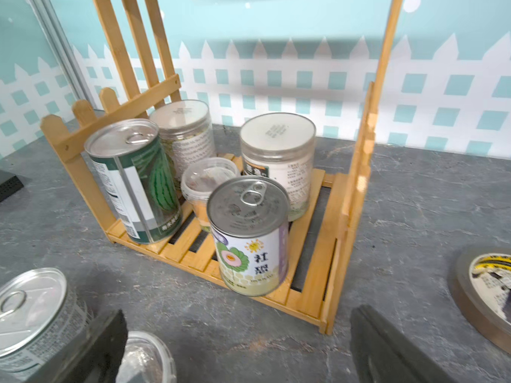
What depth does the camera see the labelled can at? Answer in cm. It's 20.1 centimeters away.
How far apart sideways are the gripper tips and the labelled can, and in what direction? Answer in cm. 0.8 centimeters right, roughly.
